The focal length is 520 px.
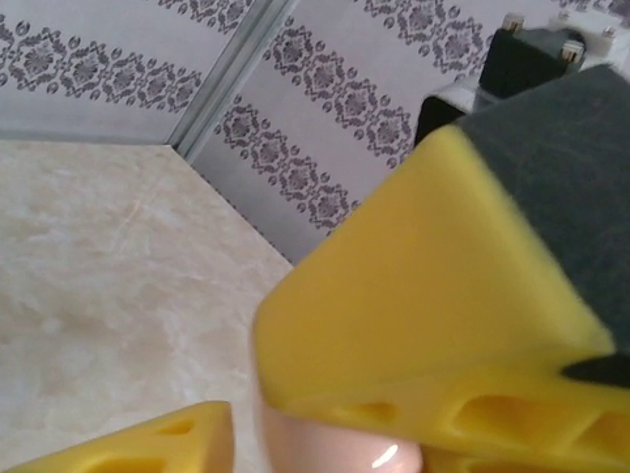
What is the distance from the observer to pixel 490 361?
0.153 ft

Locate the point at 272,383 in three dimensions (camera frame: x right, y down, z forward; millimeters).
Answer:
(-5, 18, 61)

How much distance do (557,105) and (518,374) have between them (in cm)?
4.0

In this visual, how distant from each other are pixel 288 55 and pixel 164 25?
183 mm

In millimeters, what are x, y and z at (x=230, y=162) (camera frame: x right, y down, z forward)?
(-127, -111, 777)

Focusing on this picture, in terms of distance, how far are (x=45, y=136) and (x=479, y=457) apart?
626mm

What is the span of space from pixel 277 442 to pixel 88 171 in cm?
53.8

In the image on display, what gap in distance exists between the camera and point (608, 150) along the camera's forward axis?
0.201ft

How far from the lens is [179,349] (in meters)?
0.422

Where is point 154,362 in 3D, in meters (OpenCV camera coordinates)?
(-0.123, 0.097, 0.393)

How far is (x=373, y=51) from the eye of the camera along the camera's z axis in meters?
0.675

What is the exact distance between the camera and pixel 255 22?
71.0 cm

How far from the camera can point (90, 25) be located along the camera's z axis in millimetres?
526

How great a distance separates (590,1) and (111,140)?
0.601m

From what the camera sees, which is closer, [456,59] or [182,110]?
[456,59]

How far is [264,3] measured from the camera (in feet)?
2.296

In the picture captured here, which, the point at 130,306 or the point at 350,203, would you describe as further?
the point at 350,203

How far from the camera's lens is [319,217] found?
2.409ft

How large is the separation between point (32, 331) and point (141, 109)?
1.345 ft

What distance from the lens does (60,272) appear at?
404mm

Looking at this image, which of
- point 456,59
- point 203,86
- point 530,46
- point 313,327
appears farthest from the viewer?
point 203,86

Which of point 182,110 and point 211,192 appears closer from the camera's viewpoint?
point 211,192

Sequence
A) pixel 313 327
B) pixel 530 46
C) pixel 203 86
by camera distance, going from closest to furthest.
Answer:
pixel 313 327 < pixel 530 46 < pixel 203 86
